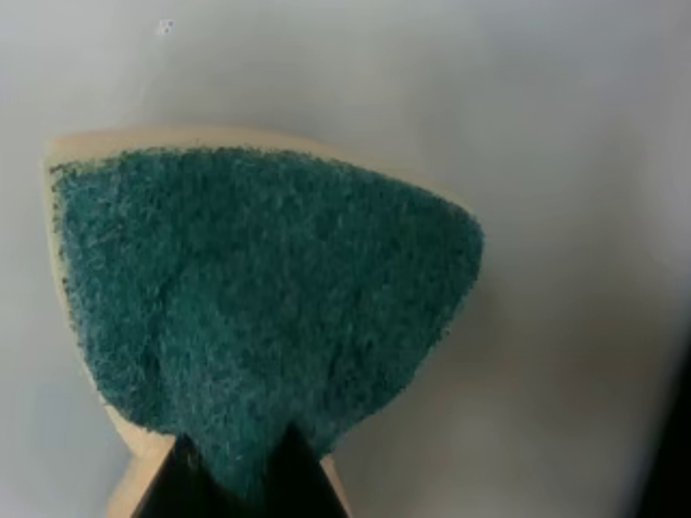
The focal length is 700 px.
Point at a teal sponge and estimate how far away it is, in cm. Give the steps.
Location: (271, 268)
Endpoints: (128, 420), (313, 156)
Size in the image = √((313 - 128)² + (420 - 156)²) = 322 px
Actual size ≈ 4.3 cm
Distance = focal length × actual size / size in the image = 700 × 4.3 / 322 = 9.3 cm
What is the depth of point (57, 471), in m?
0.130
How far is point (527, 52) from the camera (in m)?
0.127
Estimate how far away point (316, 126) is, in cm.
12.6
